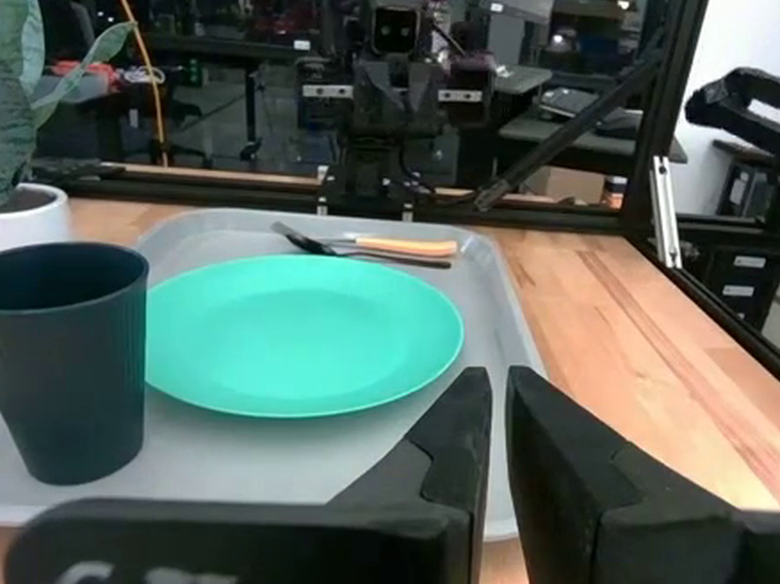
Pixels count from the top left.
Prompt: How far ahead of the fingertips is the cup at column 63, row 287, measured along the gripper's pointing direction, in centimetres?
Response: 18.4 centimetres

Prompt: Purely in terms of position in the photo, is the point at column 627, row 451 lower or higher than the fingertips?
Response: lower

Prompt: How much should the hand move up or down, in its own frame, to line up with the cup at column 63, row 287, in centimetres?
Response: down by 4.5 centimetres

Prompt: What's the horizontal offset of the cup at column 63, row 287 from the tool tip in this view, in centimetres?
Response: left by 20.8 centimetres

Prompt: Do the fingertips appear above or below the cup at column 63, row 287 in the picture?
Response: below

